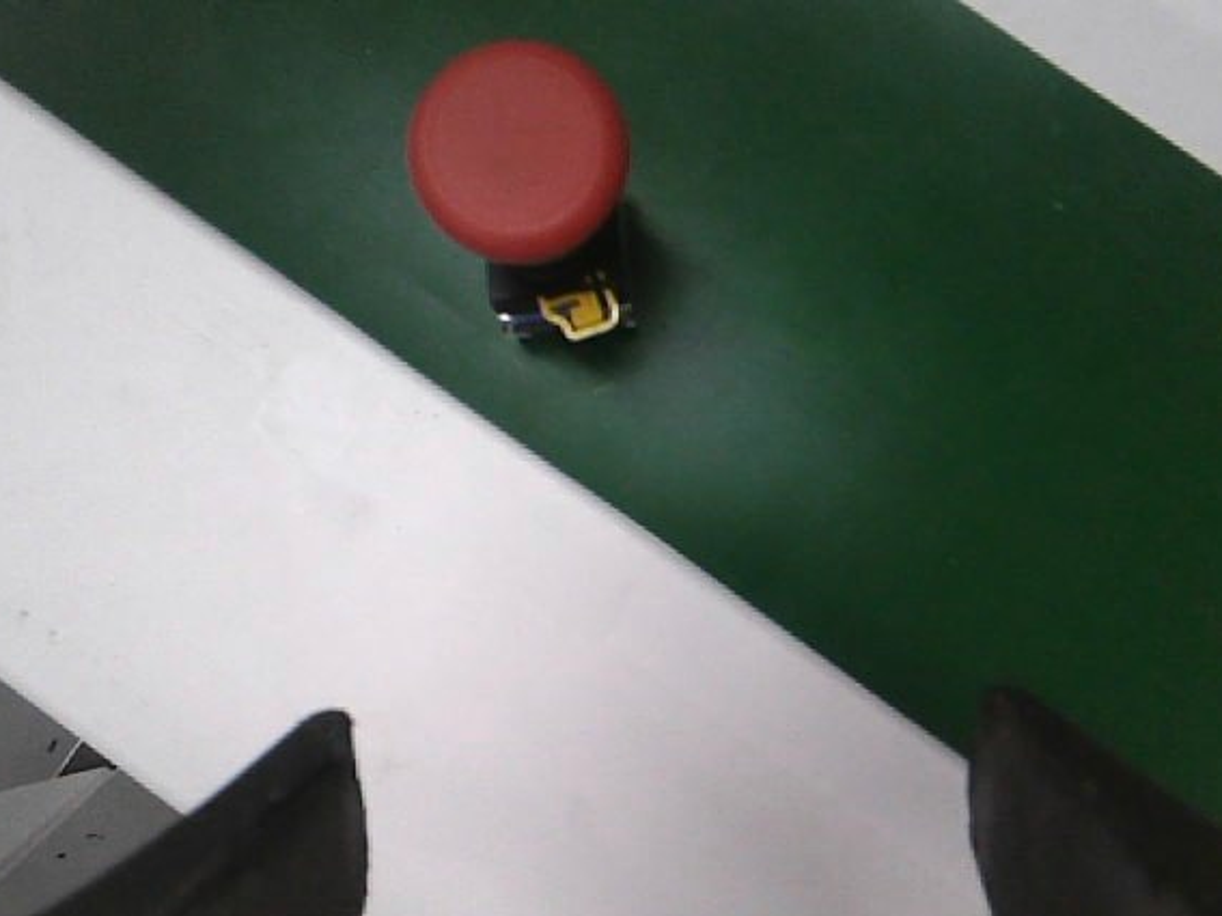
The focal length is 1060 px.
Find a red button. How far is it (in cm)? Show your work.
Pixel: (520, 134)
Endpoints: (441, 73), (595, 227)
Span in pixels = √((595 − 441)² + (227 − 73)²) = 218 px
Actual span ≈ 3.8 cm
Depth = focal length × actual span / span in pixels = 1060 × 3.8 / 218 = 18.5 cm
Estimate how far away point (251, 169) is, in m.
0.26
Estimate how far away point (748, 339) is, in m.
0.26
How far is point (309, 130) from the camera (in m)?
0.26
